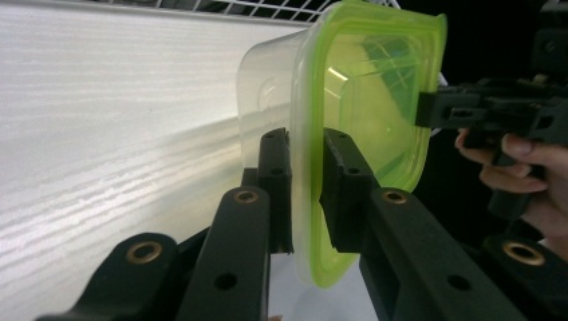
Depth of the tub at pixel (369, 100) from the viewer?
Its depth is about 193mm.
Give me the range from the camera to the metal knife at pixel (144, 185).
I don't see a metal knife.
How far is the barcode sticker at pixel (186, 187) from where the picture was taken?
I can't tell, because I don't see any barcode sticker.
